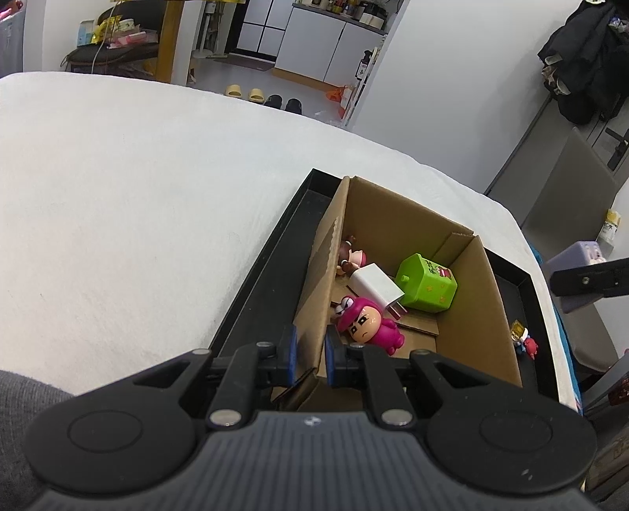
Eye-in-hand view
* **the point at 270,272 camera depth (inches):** 11.6
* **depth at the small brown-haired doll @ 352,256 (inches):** 11.9
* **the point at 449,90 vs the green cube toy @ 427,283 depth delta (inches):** 38.4
